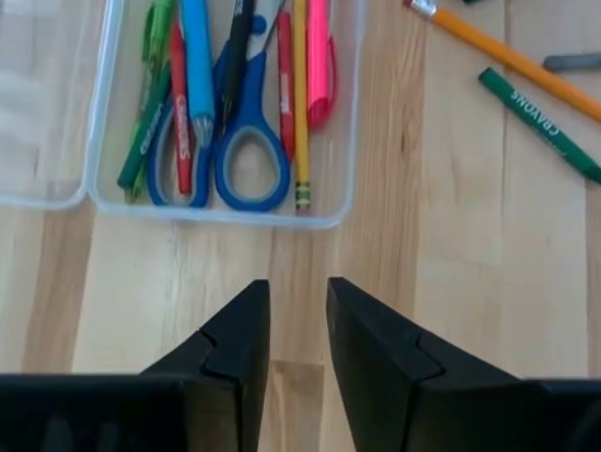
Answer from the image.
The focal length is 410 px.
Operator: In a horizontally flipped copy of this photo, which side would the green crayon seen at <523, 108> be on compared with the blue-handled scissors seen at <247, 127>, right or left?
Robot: Left.
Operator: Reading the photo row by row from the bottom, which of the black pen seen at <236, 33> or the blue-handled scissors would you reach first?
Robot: The blue-handled scissors.
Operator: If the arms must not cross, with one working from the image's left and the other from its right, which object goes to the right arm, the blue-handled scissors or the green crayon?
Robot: The green crayon.
